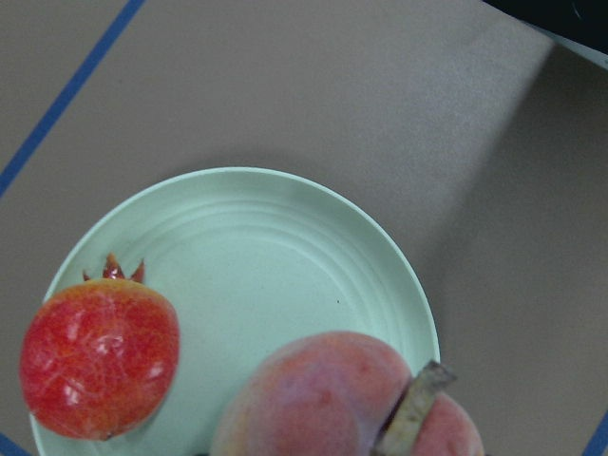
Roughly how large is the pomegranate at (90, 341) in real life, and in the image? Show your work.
Actual size ~ 7.9 cm
Opposite edges: (55, 293), (146, 418)
Size in the image = sqrt((146 - 55)**2 + (418 - 293)**2) = 155 px
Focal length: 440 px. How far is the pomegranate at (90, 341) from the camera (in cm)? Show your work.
Depth = focal length * actual size / size in the image = 440 * 7.9 / 155 = 22.4 cm
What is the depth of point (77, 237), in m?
0.286
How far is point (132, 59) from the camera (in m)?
0.297
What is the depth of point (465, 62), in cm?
28.8
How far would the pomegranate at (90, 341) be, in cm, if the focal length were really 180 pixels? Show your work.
Depth = focal length * actual size / size in the image = 180 * 7.9 / 155 = 9.2 cm
